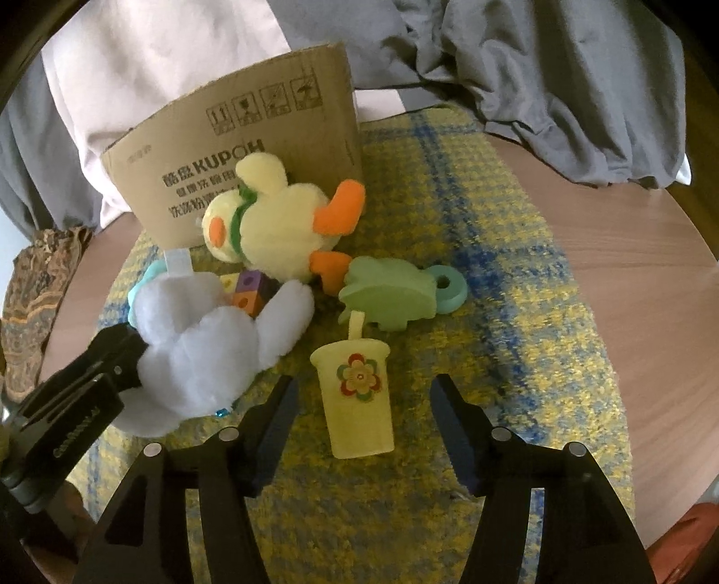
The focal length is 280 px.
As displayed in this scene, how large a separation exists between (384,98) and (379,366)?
1.448 ft

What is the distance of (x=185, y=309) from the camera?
0.410ft

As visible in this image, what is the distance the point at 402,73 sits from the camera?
0.318 meters

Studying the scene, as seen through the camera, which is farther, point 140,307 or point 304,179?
point 304,179

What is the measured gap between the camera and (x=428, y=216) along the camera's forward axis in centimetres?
22.8

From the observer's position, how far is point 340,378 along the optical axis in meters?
0.129

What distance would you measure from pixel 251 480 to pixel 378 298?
0.104m

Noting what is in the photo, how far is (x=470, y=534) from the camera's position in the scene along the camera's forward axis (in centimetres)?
10.1

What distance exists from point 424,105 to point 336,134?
344mm

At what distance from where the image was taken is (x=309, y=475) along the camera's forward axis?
133 millimetres

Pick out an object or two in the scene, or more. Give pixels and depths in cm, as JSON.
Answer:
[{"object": "box", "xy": [249, 147], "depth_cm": 16.6}]

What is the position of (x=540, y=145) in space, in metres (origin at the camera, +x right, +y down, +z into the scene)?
(0.238, -0.220, 0.267)

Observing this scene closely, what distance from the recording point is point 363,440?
0.404 feet

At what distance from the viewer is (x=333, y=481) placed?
130 millimetres

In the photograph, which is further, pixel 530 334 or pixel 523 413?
pixel 530 334

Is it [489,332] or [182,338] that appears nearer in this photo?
[182,338]

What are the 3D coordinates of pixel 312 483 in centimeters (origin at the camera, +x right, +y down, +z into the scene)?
(-2.8, 9.6, 13.0)

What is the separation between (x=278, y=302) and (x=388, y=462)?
112 mm
